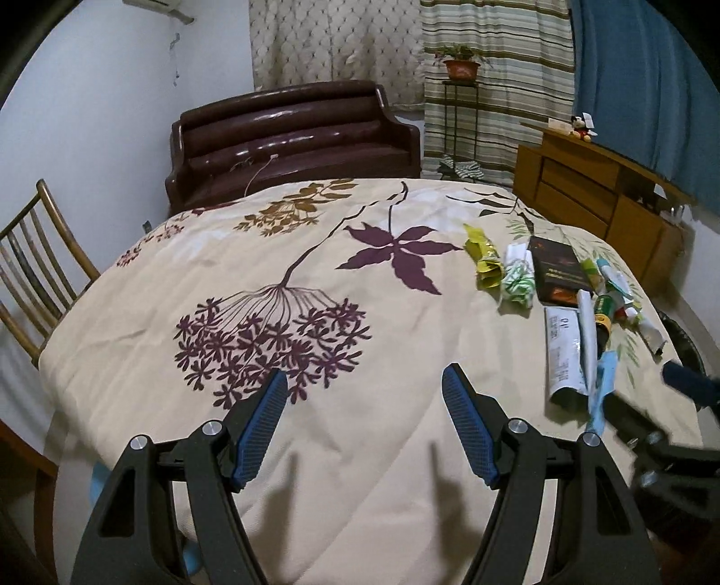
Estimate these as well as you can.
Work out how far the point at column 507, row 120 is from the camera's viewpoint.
Approximately 1765 millimeters.
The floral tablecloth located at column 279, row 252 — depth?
Approximately 291 millimeters.
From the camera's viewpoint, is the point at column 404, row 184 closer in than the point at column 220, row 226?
No.
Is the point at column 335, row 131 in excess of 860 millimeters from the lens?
Yes.
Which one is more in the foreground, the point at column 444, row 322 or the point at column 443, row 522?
The point at column 443, row 522.
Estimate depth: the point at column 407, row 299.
Approximately 224 millimeters.
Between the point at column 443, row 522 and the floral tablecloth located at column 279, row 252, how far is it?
Approximately 283 millimeters.
